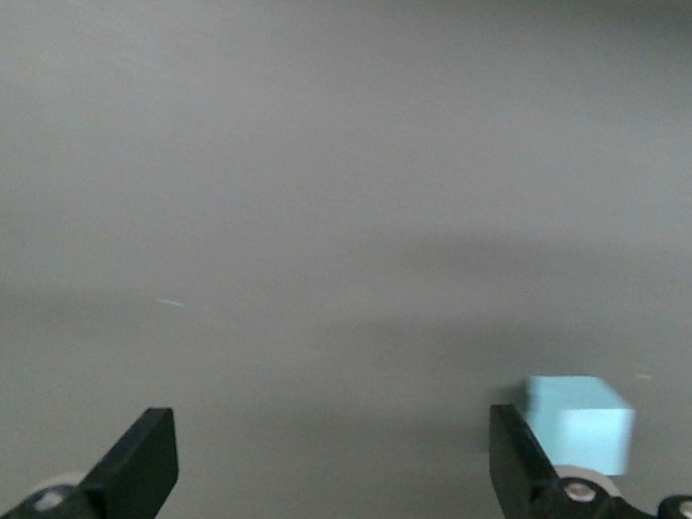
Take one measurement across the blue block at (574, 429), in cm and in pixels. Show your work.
True size ≈ 7.9 cm
Edges: (569, 465), (583, 376)
Apparent size = sqrt((583 - 569)^2 + (465 - 376)^2) = 90 px
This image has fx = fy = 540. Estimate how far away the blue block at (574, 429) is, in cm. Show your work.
Depth = focal length * true size / apparent size = 540 * 7.9 / 90 = 47.4 cm
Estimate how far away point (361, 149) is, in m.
0.43
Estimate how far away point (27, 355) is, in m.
0.45
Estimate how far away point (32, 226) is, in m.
0.42
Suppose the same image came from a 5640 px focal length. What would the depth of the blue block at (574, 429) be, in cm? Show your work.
Depth = focal length * true size / apparent size = 5640 * 7.9 / 90 = 495.1 cm
